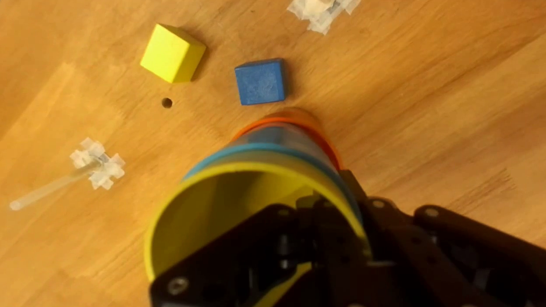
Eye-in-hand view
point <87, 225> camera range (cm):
34.4
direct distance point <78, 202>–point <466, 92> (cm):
37.6
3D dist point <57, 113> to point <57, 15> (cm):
8.7
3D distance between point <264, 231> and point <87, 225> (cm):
31.0
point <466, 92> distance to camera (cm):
25.0
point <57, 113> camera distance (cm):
30.0
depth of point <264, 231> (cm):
10.8
